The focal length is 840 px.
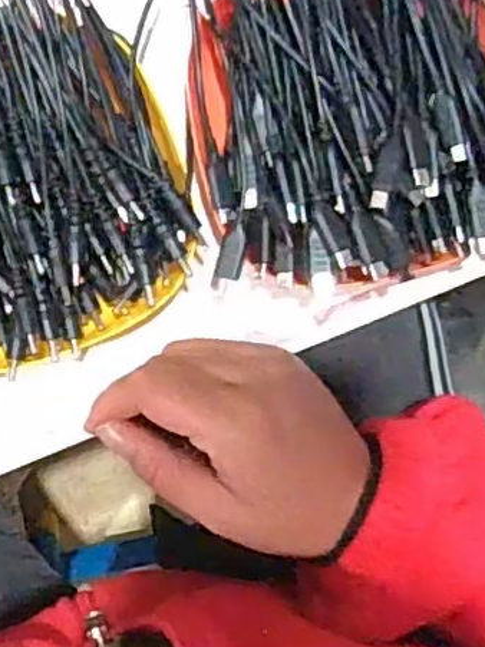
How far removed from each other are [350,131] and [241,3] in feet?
0.231

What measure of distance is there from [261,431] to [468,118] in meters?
0.151

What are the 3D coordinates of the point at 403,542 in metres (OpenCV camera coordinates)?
(0.062, 0.085, 0.335)

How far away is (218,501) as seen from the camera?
0.340 m

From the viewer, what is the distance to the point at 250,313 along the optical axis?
38.2 cm

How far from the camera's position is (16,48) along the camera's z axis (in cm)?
33.8

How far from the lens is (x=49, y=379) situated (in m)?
0.375

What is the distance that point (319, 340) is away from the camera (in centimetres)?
38.6

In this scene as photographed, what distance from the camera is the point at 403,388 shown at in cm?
43.4

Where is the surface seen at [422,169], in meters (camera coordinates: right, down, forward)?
(0.071, -0.062, 0.343)

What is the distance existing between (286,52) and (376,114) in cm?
4.3

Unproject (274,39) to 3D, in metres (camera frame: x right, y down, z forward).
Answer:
(0.012, -0.113, 0.336)

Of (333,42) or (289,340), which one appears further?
(289,340)

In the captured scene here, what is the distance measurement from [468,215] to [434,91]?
0.171 ft

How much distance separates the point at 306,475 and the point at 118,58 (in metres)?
0.187

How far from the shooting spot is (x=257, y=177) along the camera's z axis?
13.63 inches

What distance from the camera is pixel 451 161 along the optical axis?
0.348 metres

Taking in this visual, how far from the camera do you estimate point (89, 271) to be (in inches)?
13.88

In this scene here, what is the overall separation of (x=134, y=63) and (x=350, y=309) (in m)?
0.144
